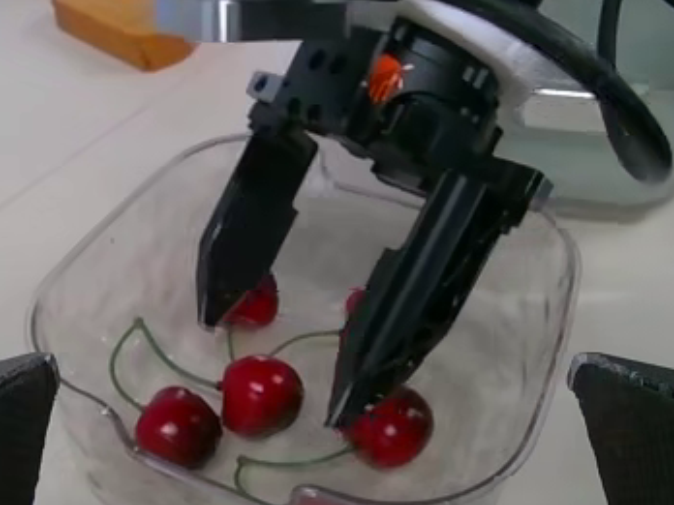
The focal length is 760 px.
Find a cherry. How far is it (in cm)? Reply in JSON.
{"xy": [264, 397], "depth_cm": 27.0}
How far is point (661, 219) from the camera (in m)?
0.37
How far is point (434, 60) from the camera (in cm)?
19.4
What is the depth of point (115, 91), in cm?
48.1
